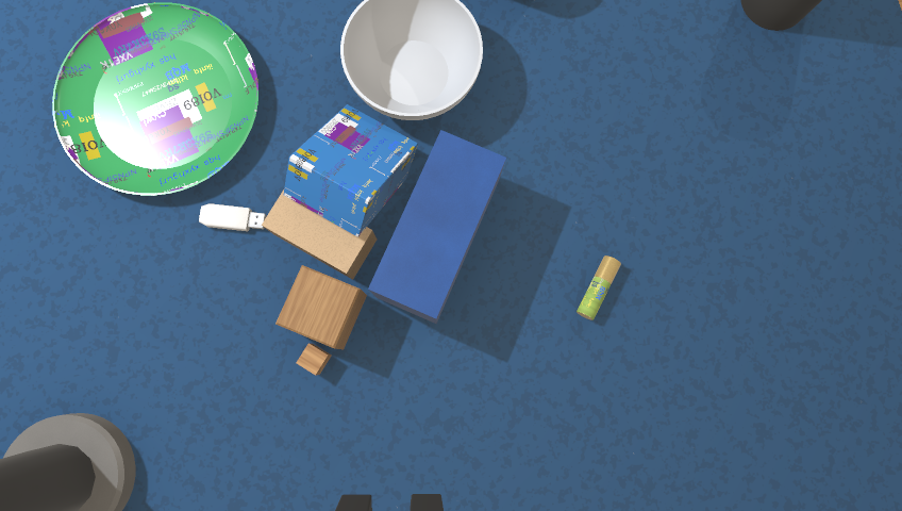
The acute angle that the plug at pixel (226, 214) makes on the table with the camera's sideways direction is 6 degrees.
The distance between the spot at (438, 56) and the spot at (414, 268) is 19.6 centimetres.
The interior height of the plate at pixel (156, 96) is 1.3 centimetres.
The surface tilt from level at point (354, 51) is 63 degrees.
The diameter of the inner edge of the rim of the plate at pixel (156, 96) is 15.9 centimetres.
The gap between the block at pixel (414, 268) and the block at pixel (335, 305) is 0.8 centimetres.
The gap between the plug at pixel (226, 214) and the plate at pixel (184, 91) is 1.7 centimetres.
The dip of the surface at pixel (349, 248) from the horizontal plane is 0 degrees.
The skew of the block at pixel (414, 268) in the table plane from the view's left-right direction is 67 degrees.
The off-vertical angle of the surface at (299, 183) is 34 degrees.
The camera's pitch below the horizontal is 81 degrees.
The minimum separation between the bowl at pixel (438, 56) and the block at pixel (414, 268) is 2.1 centimetres.
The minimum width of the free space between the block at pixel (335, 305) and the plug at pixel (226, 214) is 5.3 centimetres.
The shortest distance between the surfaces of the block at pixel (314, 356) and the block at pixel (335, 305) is 0.5 centimetres.
